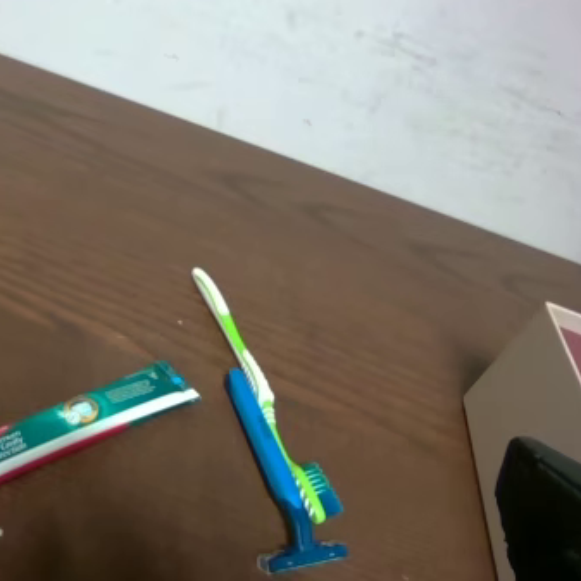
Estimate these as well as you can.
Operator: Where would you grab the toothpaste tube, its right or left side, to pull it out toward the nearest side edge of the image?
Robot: left
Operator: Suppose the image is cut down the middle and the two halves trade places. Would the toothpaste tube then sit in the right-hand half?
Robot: yes
